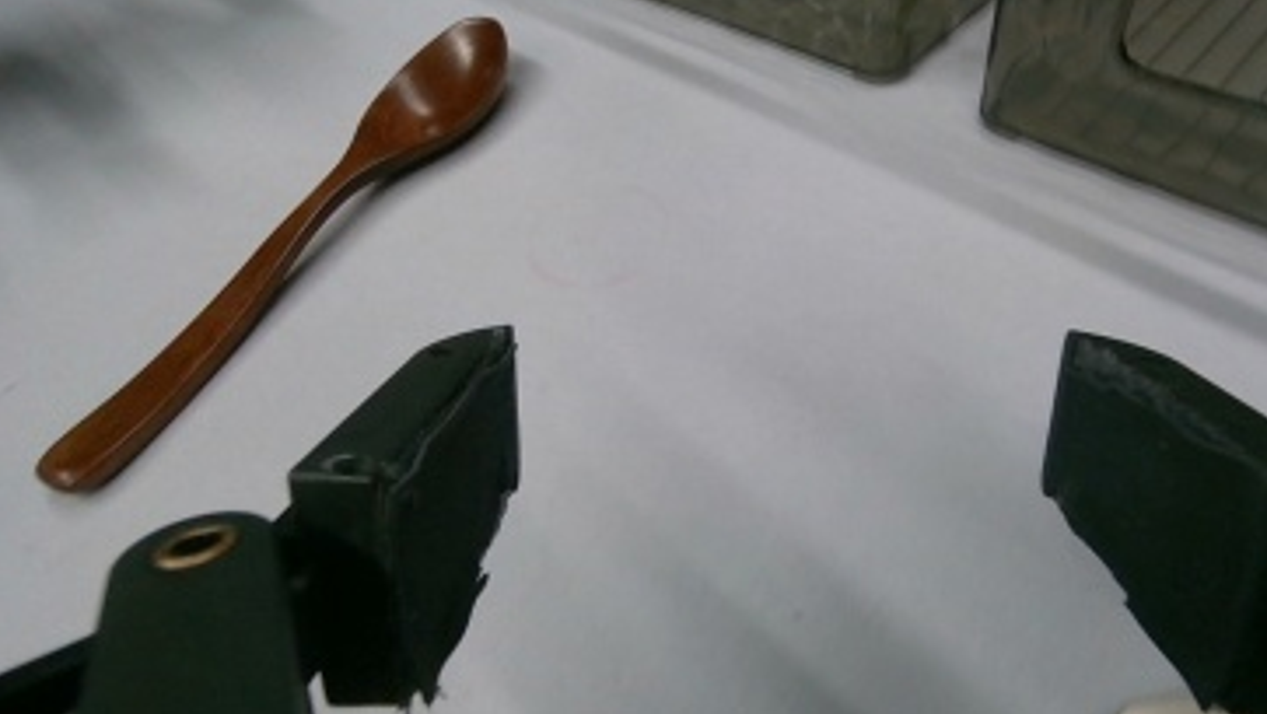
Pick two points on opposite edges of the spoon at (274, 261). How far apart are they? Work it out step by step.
Real span ≈ 17.6 cm
Edge pixels: (52, 484), (502, 34)
Span in the image = sqrt((502 - 52)^2 + (484 - 34)^2) = 636 px
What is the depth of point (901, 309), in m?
0.179
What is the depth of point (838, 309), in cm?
18.2
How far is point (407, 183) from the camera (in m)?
0.240
